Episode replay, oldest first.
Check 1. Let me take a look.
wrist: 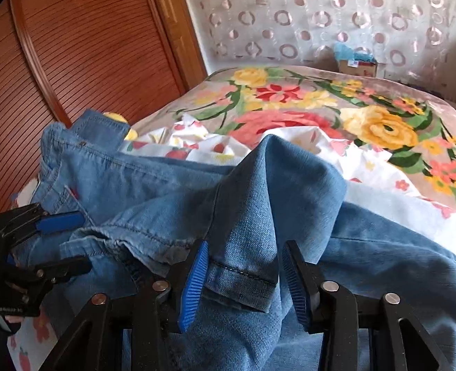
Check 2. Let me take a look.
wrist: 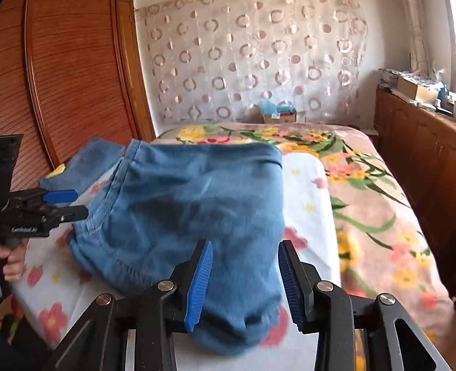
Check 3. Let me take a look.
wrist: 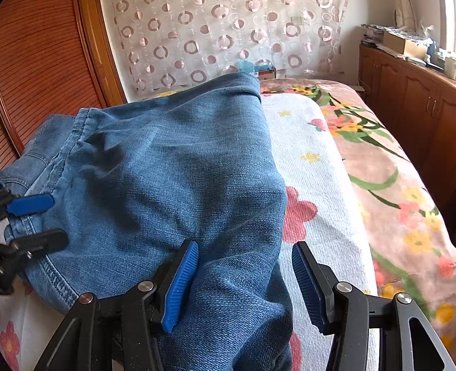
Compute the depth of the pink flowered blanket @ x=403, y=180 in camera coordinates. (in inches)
Its depth is about 19.9 inches.
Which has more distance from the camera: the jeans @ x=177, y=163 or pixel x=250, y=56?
I'd go with pixel x=250, y=56.
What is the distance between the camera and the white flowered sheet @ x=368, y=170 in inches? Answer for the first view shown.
Roughly 16.8 inches from the viewpoint.
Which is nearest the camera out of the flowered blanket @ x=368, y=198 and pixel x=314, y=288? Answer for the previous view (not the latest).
Pixel x=314, y=288 is nearer the lens.
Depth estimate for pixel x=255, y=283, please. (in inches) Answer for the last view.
3.7 inches.
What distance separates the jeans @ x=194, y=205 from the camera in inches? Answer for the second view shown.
I'd say 10.0 inches.
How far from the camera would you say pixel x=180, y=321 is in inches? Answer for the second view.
The camera is 2.5 inches from pixel x=180, y=321.
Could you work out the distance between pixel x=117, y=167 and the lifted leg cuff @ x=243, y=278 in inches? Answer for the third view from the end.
About 7.2 inches, straight-line.
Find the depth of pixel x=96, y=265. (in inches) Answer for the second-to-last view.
Pixel x=96, y=265 sits about 8.9 inches away.
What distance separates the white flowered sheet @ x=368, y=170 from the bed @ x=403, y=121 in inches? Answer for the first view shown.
About 19.1 inches, straight-line.
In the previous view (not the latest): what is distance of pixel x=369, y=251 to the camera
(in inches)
Approximately 19.9 inches.
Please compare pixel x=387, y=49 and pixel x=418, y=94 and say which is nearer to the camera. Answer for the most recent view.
Pixel x=418, y=94 is nearer the lens.
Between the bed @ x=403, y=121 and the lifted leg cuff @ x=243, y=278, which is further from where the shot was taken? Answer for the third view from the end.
The more distant is the bed.
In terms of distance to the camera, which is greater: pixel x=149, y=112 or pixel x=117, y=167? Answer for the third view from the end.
I think pixel x=149, y=112.
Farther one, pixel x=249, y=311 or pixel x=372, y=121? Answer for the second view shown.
It's pixel x=372, y=121.
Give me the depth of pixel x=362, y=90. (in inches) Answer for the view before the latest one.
66.4 inches from the camera.
